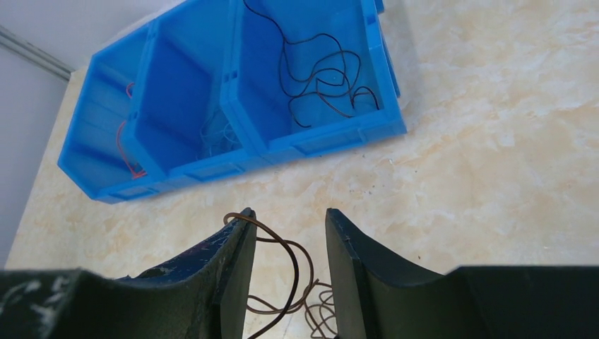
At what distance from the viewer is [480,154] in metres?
0.28

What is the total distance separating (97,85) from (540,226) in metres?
0.60

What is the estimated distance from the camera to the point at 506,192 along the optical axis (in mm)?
261

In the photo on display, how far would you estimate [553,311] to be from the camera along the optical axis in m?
0.03

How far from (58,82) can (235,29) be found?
766mm

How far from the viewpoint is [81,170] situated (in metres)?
0.44

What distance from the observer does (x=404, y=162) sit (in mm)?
313

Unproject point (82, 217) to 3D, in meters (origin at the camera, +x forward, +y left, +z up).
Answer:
(0.552, 0.398, -0.083)

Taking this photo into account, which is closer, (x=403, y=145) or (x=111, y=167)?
(x=403, y=145)

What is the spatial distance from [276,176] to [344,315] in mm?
292

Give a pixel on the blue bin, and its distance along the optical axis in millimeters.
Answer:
(318, 141), 312 millimeters

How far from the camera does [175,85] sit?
1.427 feet

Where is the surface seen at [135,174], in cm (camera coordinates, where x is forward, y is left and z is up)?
(49.8, 26.9, -0.4)

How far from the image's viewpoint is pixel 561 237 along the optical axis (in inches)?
9.21

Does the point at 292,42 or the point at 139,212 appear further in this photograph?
the point at 139,212

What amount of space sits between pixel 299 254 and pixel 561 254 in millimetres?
225

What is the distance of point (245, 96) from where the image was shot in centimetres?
30.8

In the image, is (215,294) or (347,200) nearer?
(215,294)
